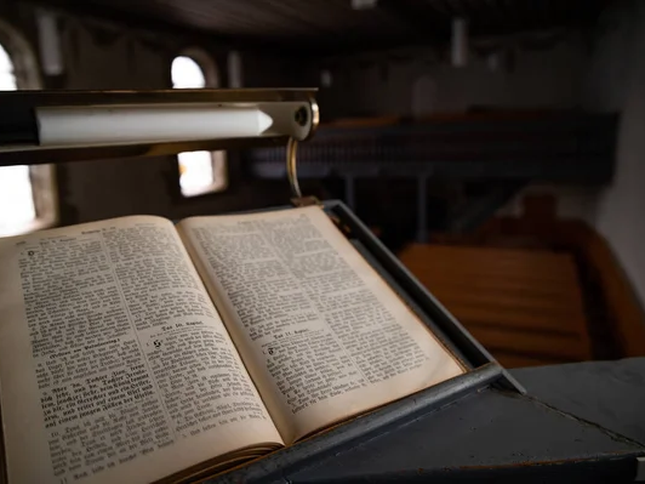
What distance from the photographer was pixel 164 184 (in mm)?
6592

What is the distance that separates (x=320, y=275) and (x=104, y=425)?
0.54 m

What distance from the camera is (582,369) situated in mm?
1131

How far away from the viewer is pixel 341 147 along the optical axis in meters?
7.04

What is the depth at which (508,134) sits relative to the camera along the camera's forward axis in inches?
237

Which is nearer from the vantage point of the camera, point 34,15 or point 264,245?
point 264,245

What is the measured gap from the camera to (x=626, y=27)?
16.1 feet

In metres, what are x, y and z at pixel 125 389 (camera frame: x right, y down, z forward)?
(-0.30, 0.22, 0.73)

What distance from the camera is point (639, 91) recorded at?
13.8 ft

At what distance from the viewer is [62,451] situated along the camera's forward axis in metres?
0.65

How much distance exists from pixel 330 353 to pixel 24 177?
17.0 ft

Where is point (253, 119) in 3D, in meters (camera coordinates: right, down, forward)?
(-0.17, -0.30, 1.21)

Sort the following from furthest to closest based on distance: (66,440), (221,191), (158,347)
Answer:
(221,191), (158,347), (66,440)

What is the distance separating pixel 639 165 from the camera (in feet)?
13.5

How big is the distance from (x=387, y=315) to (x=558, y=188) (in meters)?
7.66

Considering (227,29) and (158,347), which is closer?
(158,347)

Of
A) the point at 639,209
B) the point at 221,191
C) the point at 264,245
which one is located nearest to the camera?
the point at 264,245

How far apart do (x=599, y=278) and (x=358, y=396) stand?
524 centimetres

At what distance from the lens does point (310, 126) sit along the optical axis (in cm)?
131

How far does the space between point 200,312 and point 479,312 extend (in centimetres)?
294

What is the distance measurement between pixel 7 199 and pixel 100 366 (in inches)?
192

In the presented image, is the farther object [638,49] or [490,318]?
[638,49]

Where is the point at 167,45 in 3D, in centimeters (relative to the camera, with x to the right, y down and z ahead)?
(-205, -261, 648)
